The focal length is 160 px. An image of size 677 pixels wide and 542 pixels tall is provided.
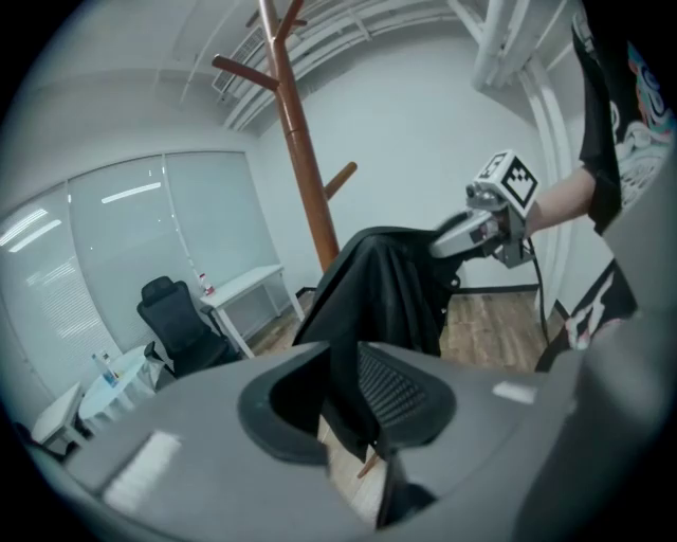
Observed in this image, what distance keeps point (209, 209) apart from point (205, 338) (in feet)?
4.65

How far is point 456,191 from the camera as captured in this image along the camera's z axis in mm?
1288

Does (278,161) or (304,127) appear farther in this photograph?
(278,161)

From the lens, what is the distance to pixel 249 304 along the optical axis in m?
1.87

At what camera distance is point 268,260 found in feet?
7.24

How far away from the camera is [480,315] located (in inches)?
49.22

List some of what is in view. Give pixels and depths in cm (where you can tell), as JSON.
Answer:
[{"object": "coat rack", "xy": [303, 160], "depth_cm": 17.3}, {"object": "cloth", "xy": [387, 285]}]

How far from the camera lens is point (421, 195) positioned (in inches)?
57.29

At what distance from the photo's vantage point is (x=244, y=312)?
5.938ft

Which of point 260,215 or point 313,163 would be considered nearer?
point 313,163

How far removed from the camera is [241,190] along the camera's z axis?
1826 millimetres

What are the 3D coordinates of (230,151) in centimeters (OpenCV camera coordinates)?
(-148.5, -156.5, 160.7)

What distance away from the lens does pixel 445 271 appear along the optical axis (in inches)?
8.45

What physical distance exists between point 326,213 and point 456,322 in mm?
1699

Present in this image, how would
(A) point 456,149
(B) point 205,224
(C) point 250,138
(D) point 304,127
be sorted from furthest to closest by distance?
(C) point 250,138 → (B) point 205,224 → (A) point 456,149 → (D) point 304,127

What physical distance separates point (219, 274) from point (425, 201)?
2.43m

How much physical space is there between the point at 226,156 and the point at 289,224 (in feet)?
4.31

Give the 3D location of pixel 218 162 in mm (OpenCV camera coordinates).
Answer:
(-1543, -1337, 1503)
